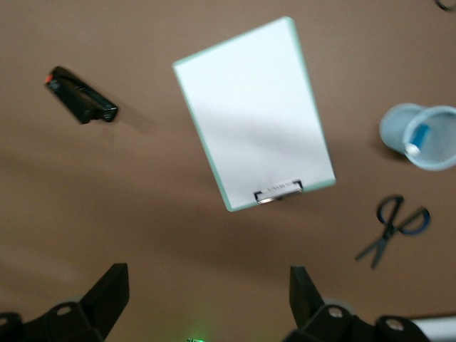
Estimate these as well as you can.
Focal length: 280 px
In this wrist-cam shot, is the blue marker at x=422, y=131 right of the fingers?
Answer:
yes
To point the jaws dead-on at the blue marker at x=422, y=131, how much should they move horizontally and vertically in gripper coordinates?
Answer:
right by 32.7 cm, up by 9.3 cm
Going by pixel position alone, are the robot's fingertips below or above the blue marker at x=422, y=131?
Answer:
below
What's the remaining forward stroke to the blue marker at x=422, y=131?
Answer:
~29.0 cm
